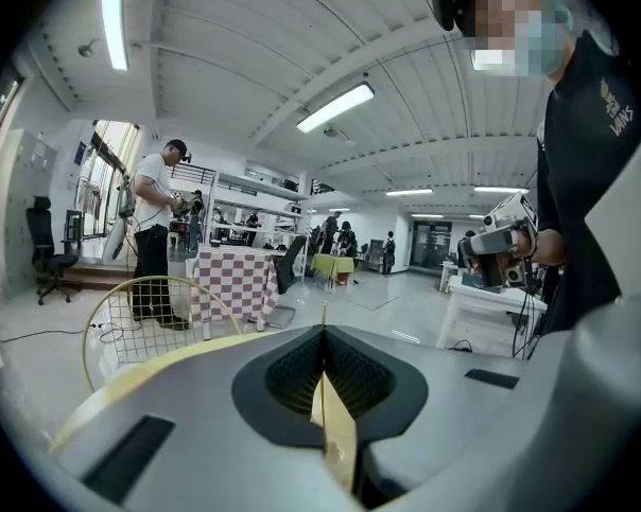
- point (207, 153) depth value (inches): 222.3
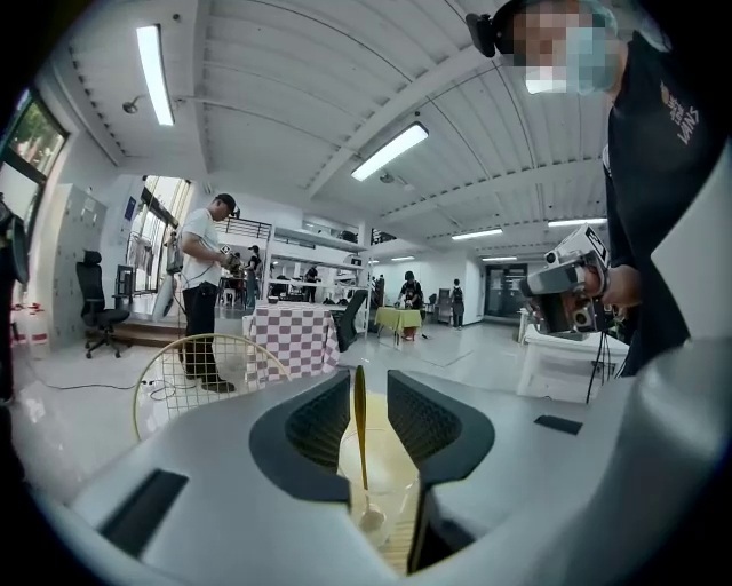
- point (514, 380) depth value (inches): 71.9
